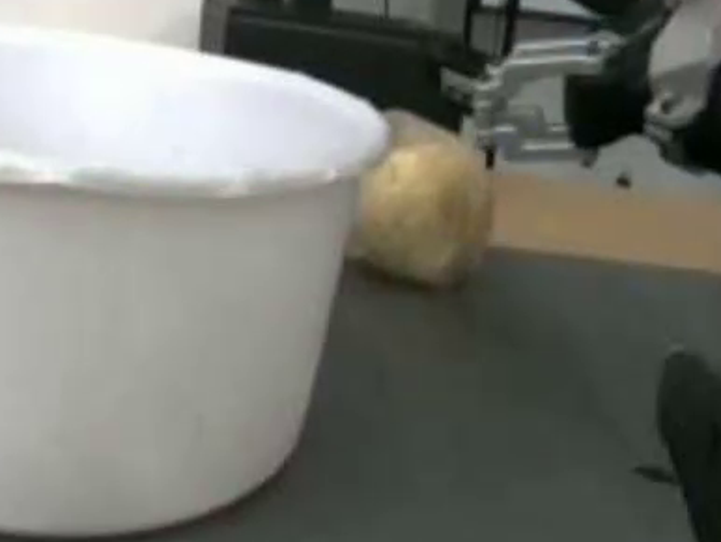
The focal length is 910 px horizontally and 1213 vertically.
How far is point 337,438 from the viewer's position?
1.193ft

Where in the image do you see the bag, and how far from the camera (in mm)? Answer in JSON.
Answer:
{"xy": [423, 208], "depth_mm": 508}

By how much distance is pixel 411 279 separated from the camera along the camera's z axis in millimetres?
533

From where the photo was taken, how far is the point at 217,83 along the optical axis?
16.41 inches

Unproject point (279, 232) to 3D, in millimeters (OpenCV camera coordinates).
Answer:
(-24, -8, 265)

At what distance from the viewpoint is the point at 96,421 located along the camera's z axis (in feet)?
0.839

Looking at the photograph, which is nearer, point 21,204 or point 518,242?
point 21,204

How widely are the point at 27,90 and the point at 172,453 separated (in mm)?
209

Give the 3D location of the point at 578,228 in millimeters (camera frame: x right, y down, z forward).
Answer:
(165, -23, 736)

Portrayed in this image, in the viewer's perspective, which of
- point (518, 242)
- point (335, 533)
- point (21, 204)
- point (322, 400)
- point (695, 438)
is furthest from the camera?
point (518, 242)

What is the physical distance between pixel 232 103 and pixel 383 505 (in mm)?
160

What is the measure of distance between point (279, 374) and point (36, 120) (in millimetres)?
198

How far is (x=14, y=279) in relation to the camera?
23.2cm

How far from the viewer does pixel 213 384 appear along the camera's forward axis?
10.72 inches

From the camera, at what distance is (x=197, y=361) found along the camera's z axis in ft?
0.868

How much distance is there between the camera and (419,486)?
34.3cm

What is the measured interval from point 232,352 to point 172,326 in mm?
24

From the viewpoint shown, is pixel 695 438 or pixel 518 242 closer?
pixel 695 438
